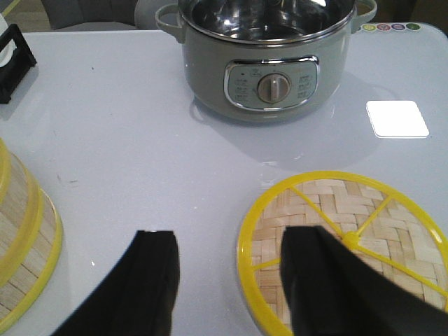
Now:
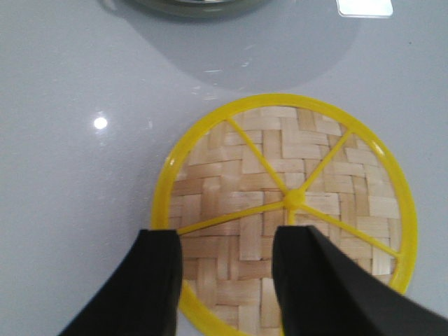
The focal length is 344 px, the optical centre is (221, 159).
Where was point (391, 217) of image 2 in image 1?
[435, 262]
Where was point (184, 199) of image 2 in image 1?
[261, 243]
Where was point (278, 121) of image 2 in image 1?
[330, 188]
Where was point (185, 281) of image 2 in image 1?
[265, 306]
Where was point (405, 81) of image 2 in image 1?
[431, 165]
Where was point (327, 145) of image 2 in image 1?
[372, 205]
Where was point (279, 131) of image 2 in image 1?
[332, 195]
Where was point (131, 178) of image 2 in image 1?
[217, 231]
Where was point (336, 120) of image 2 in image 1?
[377, 189]
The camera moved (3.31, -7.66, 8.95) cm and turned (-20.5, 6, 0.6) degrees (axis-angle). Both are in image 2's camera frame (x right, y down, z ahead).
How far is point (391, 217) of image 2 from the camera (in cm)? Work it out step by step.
Same point in image 1: (435, 262)
Lens distortion: small
Corrected for the turn = (435, 262) rotated by (20.5, -6, -0.6) degrees = (381, 132)
Parallax in y = 132 - 217 = -85 px
Pixels from centre = 132 - 159 = -27 px
Depth = (focal length * move down - pixels from centre * move ahead) / parallax = (344 * (-7.66) - (-27) * 8.95) / (-85) = (-2635.04 - (-241.65)) / (-85) = -2393.39 / (-85) = 28.2 cm
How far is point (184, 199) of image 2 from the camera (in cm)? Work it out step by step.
Same point in image 1: (261, 243)
Lens distortion: small
Corrected for the turn = (261, 243) rotated by (20.5, -6, -0.6) degrees = (224, 118)
Parallax in y = 118 - 199 = -81 px
Pixels from centre = 118 - 159 = -41 px
Depth = (focal length * move down - pixels from centre * move ahead) / parallax = (344 * (-7.66) - (-41) * 8.95) / (-81) = (-2635.04 - (-366.95)) / (-81) = -2268.09 / (-81) = 28.0 cm
